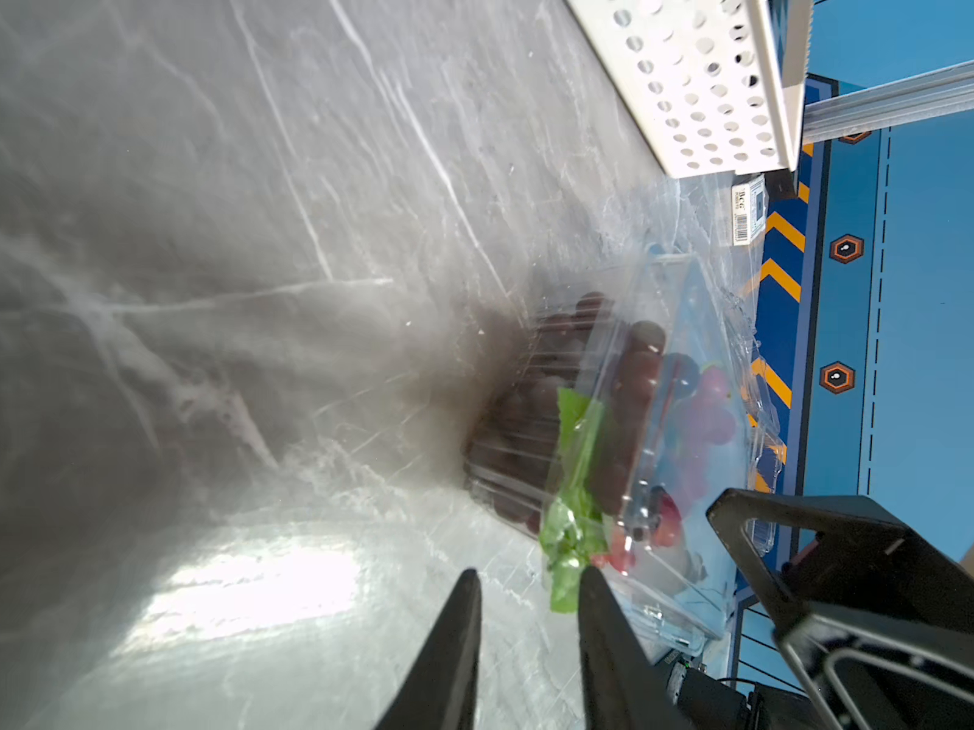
Q: What is the remaining forward travel for the fingers to reach the white perforated plastic basket at (690,54)?
A: Approximately 18.3 centimetres.
Q: How far laterally do the gripper fingers have to travel to be aligned with the white perforated plastic basket at (690,54)?
A: 7.8 centimetres to the right.
Q: What is the up/down distance the TCP must travel in the tool frame to align with the white perforated plastic basket at (690,54)?
A: 12.3 centimetres up.
